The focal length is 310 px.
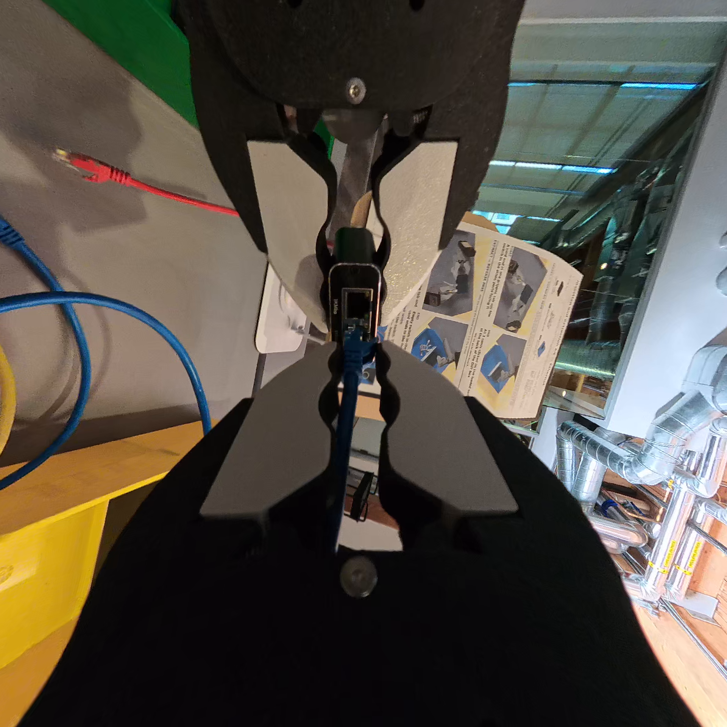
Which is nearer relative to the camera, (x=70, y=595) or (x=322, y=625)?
(x=322, y=625)

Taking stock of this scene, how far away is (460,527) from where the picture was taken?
0.206 ft

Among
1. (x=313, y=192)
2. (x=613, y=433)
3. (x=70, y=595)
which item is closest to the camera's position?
(x=313, y=192)

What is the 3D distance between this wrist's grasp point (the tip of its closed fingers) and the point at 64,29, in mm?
300

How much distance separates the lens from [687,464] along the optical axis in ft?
7.877

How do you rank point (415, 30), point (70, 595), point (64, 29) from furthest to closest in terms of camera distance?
point (70, 595) → point (64, 29) → point (415, 30)

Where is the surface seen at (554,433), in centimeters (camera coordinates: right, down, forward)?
(229.9, 84.4, 366.4)

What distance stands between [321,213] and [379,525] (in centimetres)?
556.1

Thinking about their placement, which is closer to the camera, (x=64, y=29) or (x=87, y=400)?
(x=64, y=29)

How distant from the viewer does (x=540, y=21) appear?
2.241 m

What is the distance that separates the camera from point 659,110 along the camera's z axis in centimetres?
329.7

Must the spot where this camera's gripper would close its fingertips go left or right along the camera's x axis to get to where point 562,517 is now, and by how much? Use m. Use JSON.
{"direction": "right", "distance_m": 0.042}

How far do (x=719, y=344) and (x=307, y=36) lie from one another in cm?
336.2

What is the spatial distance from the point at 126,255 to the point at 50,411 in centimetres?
14.7

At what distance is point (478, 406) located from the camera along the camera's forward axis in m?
0.092

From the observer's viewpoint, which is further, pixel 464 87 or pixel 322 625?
pixel 464 87

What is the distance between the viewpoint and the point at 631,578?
7.571 feet

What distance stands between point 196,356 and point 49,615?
0.277m

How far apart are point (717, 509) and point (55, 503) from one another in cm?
331.4

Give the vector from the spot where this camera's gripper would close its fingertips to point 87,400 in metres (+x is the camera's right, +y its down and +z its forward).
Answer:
(-0.248, 0.041, 0.130)

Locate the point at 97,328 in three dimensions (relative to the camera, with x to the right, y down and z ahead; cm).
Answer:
(-23.4, -3.1, 26.9)

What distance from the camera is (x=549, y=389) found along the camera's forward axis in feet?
12.586

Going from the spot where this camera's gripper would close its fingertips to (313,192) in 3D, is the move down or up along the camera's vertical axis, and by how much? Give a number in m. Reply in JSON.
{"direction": "up", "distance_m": 0.055}

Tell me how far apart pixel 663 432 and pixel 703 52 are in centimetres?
282.4

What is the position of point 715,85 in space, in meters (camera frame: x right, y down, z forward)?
(2.472, -1.948, 2.140)

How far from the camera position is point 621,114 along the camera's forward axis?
3.455 m

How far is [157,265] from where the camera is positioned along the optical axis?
12.12 inches
